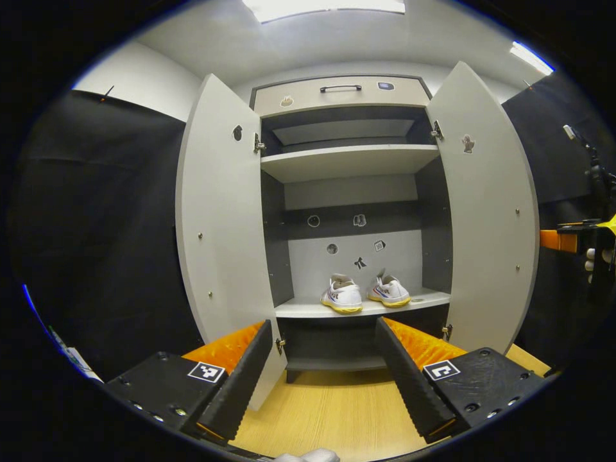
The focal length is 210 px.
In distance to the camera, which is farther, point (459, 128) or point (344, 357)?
point (344, 357)

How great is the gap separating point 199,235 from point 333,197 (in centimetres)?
54.3

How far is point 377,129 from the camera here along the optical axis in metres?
0.615

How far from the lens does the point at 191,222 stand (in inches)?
10.47

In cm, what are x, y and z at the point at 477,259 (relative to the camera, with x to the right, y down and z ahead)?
(33.6, 6.5, 30.1)

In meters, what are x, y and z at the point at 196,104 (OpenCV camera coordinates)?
(-0.198, -0.244, 0.246)

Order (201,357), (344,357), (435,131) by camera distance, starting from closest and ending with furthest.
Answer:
(201,357) → (435,131) → (344,357)

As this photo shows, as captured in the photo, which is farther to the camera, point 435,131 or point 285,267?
point 285,267

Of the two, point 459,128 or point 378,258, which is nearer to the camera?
point 459,128

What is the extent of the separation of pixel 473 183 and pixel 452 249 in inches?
8.10

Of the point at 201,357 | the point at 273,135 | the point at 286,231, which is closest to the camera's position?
the point at 201,357

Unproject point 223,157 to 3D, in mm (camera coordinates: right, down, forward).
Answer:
(-165, -159, 348)

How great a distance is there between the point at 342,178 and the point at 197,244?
590 mm

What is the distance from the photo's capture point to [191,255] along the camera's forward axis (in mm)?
259

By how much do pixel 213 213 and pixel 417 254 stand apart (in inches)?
27.03

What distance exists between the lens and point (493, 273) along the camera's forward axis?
0.245 meters

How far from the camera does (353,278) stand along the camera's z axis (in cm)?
72.8

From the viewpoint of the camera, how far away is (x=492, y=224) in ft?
0.828

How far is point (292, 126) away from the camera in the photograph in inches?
23.10

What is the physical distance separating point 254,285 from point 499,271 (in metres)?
0.495

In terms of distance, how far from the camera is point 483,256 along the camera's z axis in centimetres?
28.1

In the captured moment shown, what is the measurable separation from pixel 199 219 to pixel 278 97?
0.472 m

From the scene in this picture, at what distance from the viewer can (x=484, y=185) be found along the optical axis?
10.38 inches
